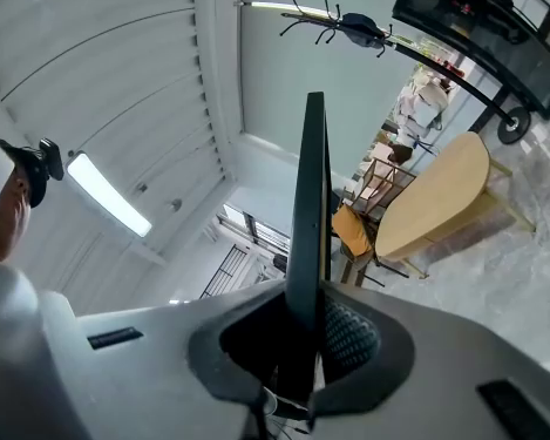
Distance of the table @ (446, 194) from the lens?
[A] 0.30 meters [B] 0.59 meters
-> B
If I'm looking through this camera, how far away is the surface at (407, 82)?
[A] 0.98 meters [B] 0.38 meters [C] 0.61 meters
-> A
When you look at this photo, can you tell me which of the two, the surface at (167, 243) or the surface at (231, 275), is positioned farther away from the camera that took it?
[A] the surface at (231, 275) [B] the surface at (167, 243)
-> A
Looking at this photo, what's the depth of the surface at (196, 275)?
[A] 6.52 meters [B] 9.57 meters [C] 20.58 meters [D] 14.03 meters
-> A
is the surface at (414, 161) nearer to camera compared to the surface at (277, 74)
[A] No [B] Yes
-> B
